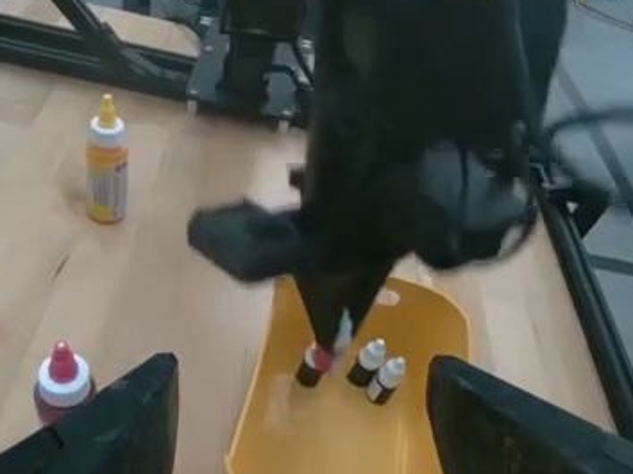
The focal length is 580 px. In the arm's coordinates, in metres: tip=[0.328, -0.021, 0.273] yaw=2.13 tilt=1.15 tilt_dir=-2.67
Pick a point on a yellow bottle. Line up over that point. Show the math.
Yellow bottle: pixel (106, 158)
Where the gripper would land: below the picture
Error right in the picture ≈ -0.089 m
Error up in the picture ≈ 0.354 m
Picture right, in the arm's axes = (cos(yaw), sin(yaw)) = (cos(2.13), sin(2.13)) = (-0.531, 0.848)
Picture up, in the arm's axes = (-sin(yaw), cos(yaw)) = (-0.848, -0.531)
Move = error right × picture right + error up × picture up = -0.089 × (-0.531, 0.848) + 0.354 × (-0.848, -0.531) = (-0.253, -0.263) m
Target = tip + move = (0.328, -0.021) + (-0.253, -0.263) = (0.075, -0.284) m
Length of the move = √((-0.253)² + (-0.263)²) = 0.365 m
Lined up already (within 0.02 m)? 0.365 ≥ 0.02, so no
